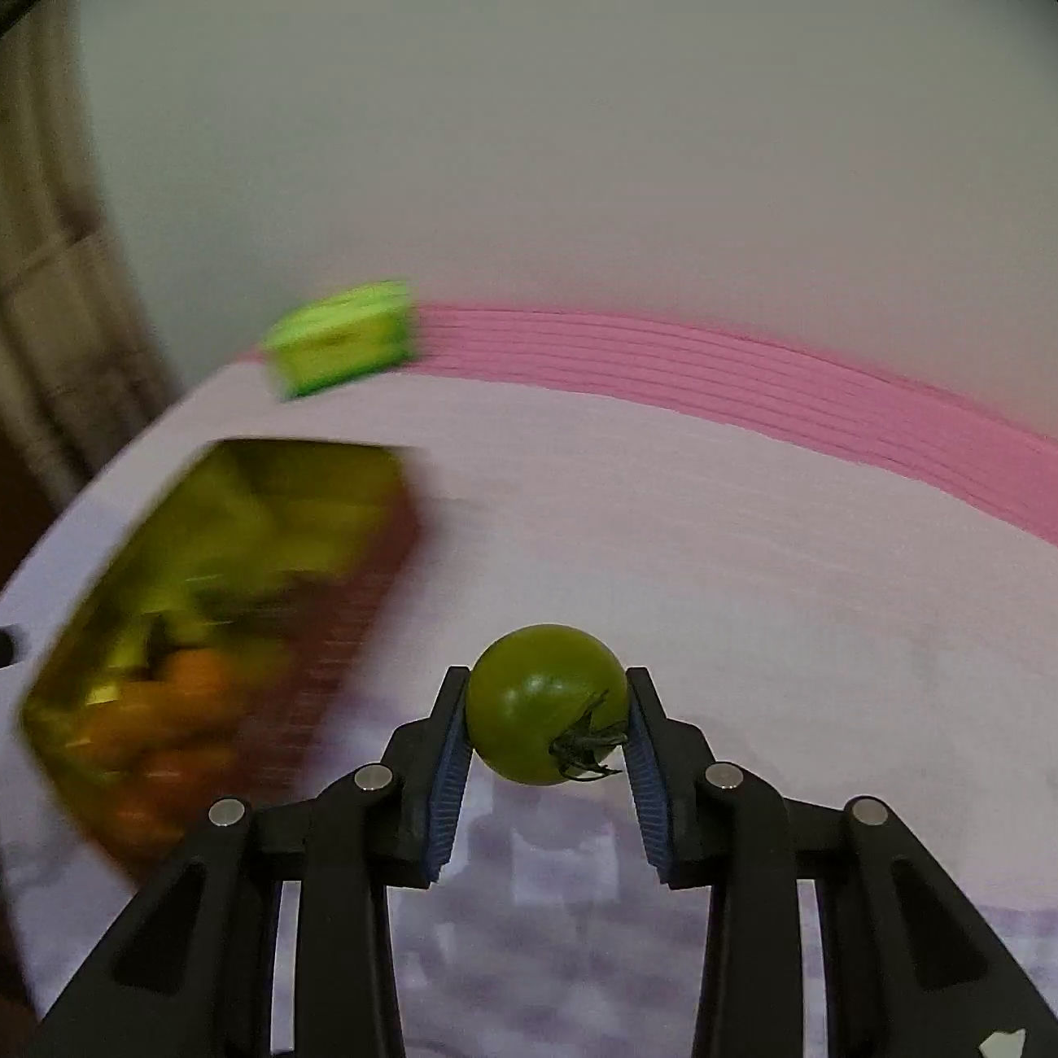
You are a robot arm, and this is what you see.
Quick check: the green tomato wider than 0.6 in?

Yes.

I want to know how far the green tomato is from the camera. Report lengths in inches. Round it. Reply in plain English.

Looking through the camera, the green tomato is about 4 in away.

